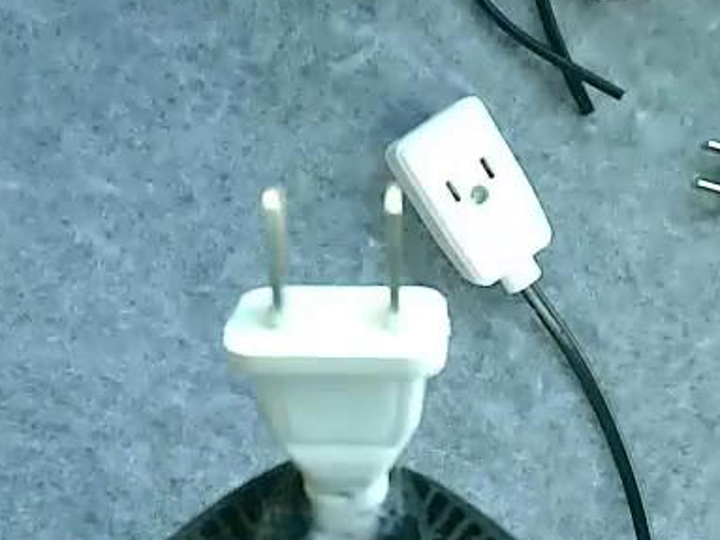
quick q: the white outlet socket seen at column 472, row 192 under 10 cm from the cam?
no
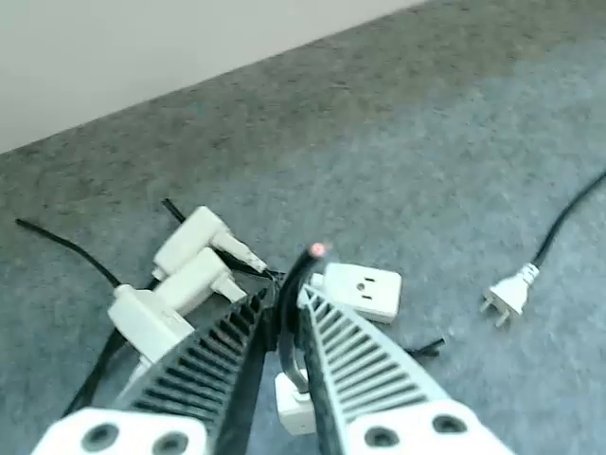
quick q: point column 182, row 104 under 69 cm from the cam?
yes
